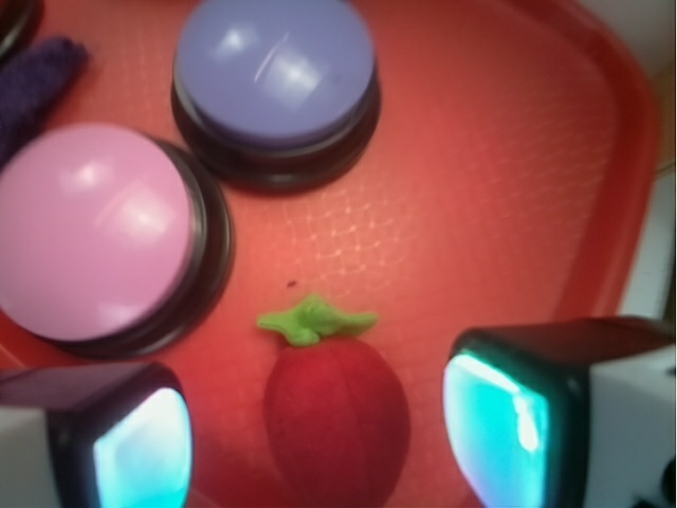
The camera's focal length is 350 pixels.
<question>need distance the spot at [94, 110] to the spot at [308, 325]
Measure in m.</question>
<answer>0.130</answer>
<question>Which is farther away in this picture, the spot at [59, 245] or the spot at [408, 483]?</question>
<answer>spot at [408, 483]</answer>
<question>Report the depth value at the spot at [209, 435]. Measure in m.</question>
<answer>0.129</answer>
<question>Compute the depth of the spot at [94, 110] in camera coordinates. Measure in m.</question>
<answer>0.144</answer>
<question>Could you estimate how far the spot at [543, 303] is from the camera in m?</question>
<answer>0.149</answer>
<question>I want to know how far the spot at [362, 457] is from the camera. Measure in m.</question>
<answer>0.099</answer>
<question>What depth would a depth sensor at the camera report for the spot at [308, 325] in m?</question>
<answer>0.128</answer>
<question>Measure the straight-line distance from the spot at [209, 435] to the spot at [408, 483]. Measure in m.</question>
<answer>0.079</answer>
